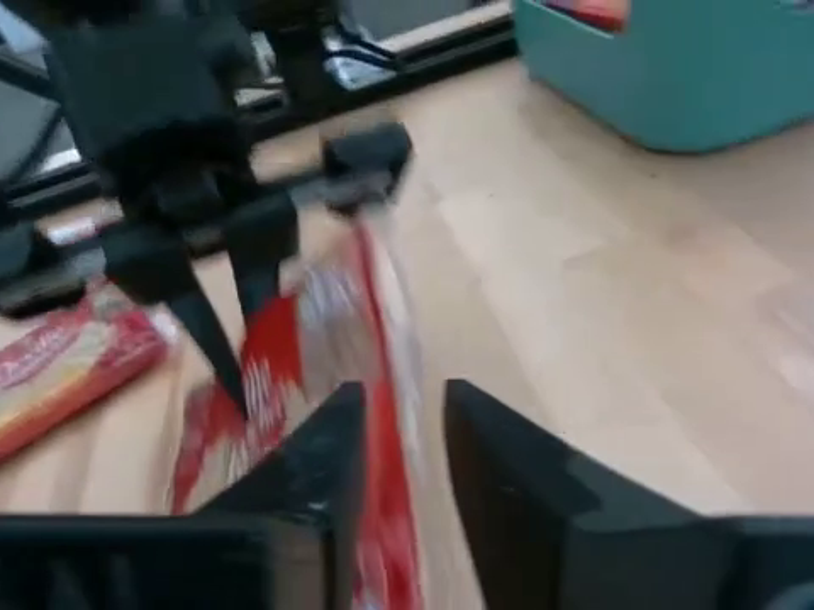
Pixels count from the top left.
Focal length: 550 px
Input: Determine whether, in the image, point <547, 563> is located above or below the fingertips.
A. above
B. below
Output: B
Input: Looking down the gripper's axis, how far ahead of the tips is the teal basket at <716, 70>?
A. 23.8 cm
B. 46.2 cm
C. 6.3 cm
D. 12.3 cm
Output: A
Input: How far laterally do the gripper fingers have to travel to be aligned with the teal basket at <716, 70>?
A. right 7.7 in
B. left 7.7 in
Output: A
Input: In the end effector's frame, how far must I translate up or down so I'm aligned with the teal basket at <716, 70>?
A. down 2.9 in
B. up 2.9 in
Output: B
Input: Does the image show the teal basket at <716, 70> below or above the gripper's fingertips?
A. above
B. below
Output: A
